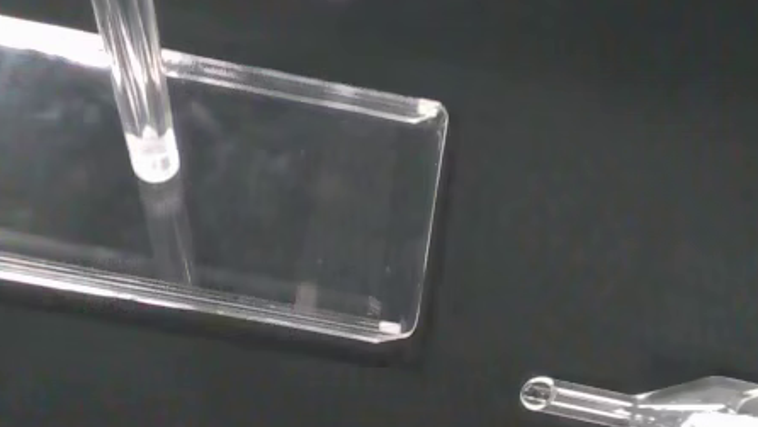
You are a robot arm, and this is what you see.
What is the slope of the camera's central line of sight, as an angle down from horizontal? About 63 deg.
